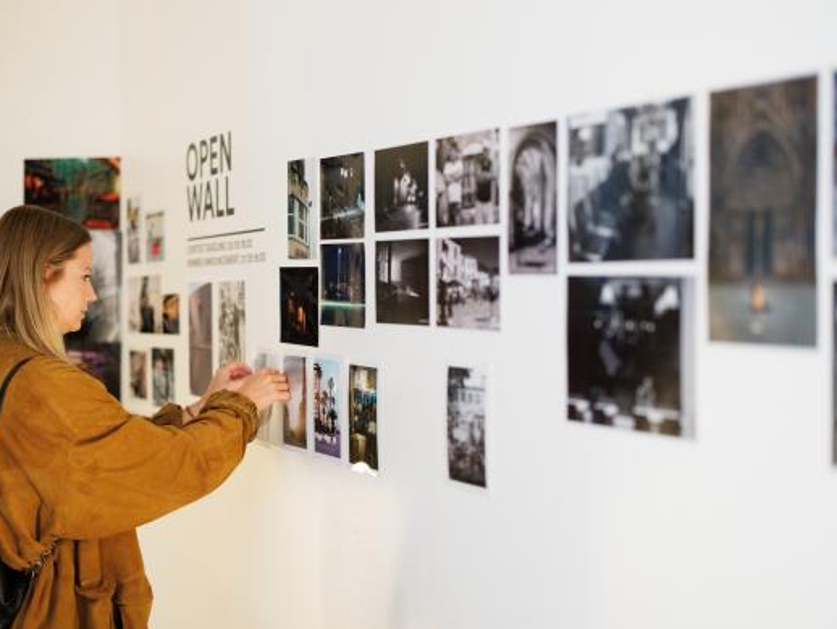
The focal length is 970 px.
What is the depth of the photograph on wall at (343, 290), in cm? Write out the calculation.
Endpoints: (343, 243), (342, 327)
Real size ≈ 19.8 cm
Size in the image = sqrt((343 - 342)^2 + (327 - 243)^2) = 84 px
Depth = focal length * real size / size in the image = 970 * 19.8 / 84 = 228.6 cm
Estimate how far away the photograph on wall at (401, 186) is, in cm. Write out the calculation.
Endpoints: (401, 145), (401, 231)
Real size ≈ 18.1 cm
Size in the image = 231 - 145 = 86 px
Depth = focal length * real size / size in the image = 970 * 18.1 / 86 = 204.2 cm
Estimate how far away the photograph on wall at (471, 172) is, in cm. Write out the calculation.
Endpoints: (468, 132), (468, 226)
Real size ≈ 18.1 cm
Size in the image = 226 - 132 = 94 px
Depth = focal length * real size / size in the image = 970 * 18.1 / 94 = 186.8 cm
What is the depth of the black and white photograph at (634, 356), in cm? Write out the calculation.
Endpoints: (629, 276), (629, 430)
Real size ≈ 24.5 cm
Size in the image = 430 - 276 = 154 px
Depth = focal length * real size / size in the image = 970 * 24.5 / 154 = 154.3 cm
